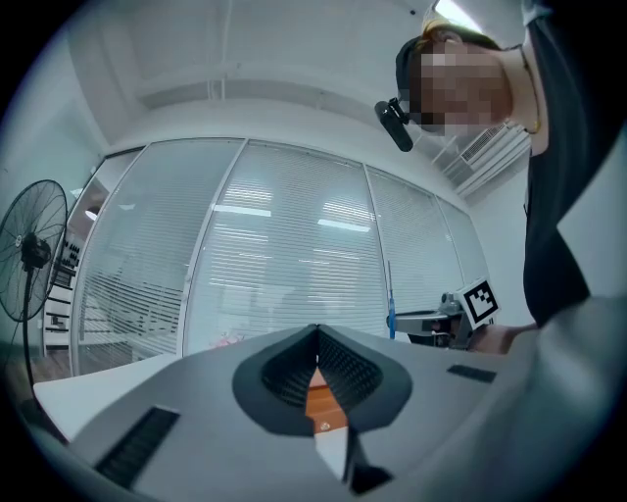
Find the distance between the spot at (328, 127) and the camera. 137.7 cm
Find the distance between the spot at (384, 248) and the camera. 92.8 cm
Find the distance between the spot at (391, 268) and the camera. 88.6 cm
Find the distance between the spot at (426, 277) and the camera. 94.4 cm
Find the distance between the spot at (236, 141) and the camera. 97.5 cm
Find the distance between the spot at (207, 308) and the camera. 58.1 cm
